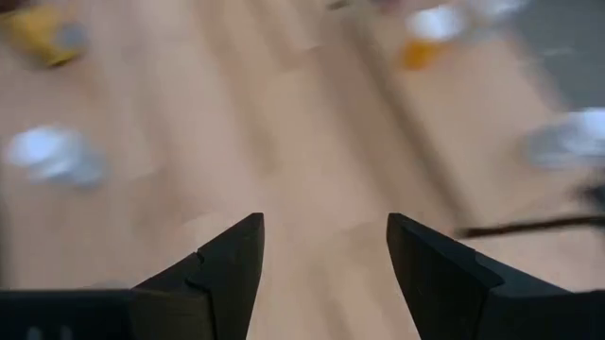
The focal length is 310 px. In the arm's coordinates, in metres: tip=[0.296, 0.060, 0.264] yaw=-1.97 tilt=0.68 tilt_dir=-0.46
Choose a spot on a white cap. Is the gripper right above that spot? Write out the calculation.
White cap: at (436, 24)
Where the gripper would land: (298, 258)
Gap right in the image ~ 0.157 m
Gap up in the image ~ 0.260 m
Image right, in the arm's axes = (cos(yaw), sin(yaw)) = (cos(-1.97), sin(-1.97)) = (-0.389, -0.921)
Image up, in the arm's axes = (-sin(yaw), cos(yaw)) = (0.921, -0.389)
Move = gap right * image right + gap up * image up = 0.157 * (-0.389, -0.921) + 0.260 * (0.921, -0.389) = (0.178, -0.246) m
Target = tip + move = (0.296, 0.060) + (0.178, -0.246) = (0.474, -0.186) m
Distance to move = sqrt(0.178**2 + (-0.246)**2) = 0.304 m
Lined up (within 0.02 m)? 0.304 >= 0.02, so no
